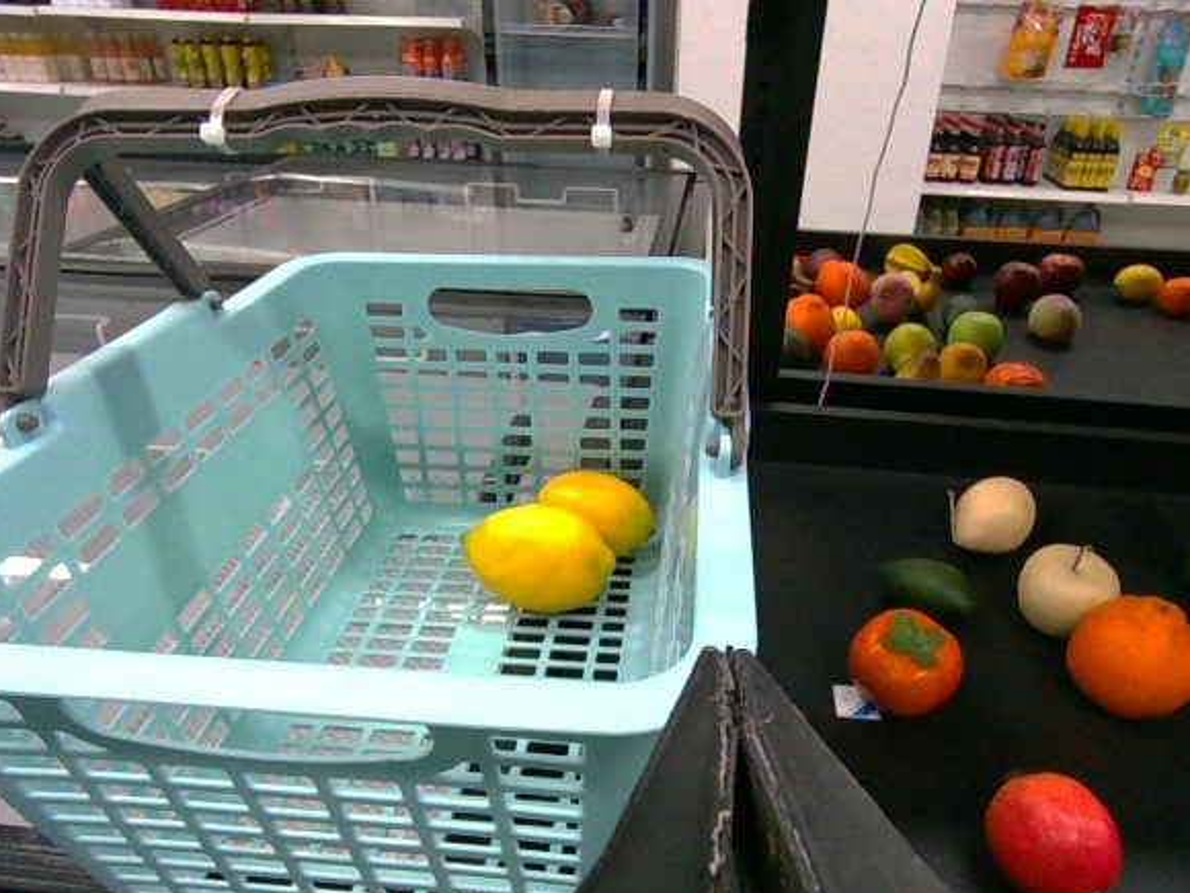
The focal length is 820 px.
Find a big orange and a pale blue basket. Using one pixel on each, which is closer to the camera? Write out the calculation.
Big orange: pixel (1133, 647), depth ≈ 63.2 cm
Pale blue basket: pixel (386, 764), depth ≈ 23.7 cm
Compare the depths: 23.7 < 63.2
Closer: pale blue basket
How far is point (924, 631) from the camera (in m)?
0.641
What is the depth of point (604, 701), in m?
0.200
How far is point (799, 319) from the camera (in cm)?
122.2
